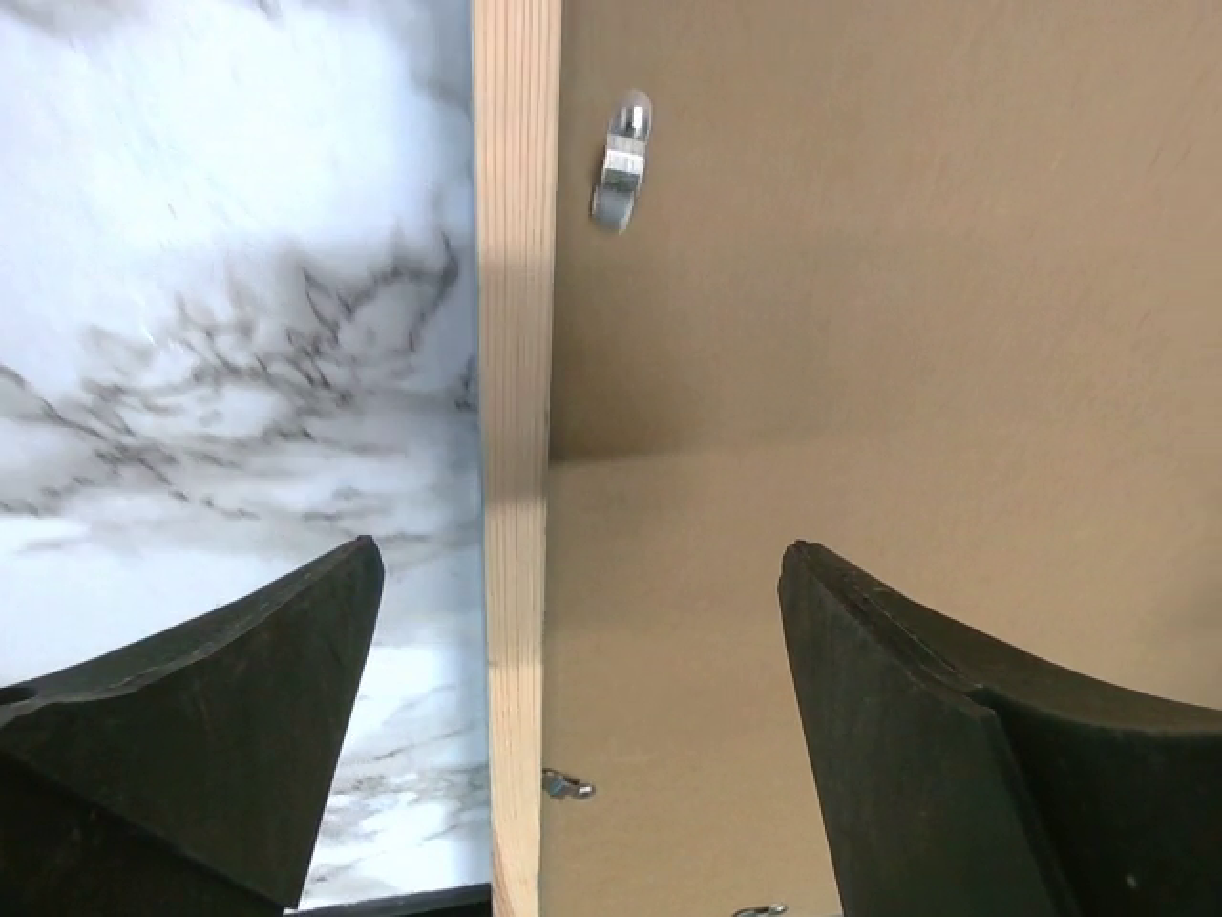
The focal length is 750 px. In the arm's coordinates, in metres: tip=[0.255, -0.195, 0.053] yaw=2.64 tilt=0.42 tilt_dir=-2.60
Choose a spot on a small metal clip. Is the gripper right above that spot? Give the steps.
Small metal clip: at (621, 172)
Spot straight below the gripper: (556, 472)
Offset right in the picture ≈ 0.015 m
Offset up in the picture ≈ 0.068 m
Picture right, in the arm's axes = (cos(yaw), sin(yaw)) = (cos(2.64), sin(2.64)) = (-0.877, 0.481)
Picture up, in the arm's axes = (-sin(yaw), cos(yaw)) = (-0.481, -0.877)
Move = offset right × picture right + offset up × picture up = 0.015 × (-0.877, 0.481) + 0.068 × (-0.481, -0.877) = (-0.046, -0.052) m
Goal = tip + move = (0.255, -0.195) + (-0.046, -0.052) = (0.209, -0.247) m
Length of the move = √((-0.046)² + (-0.052)²) = 0.069 m
Lined up (within 0.02 m)? 0.069 ≥ 0.02, so no
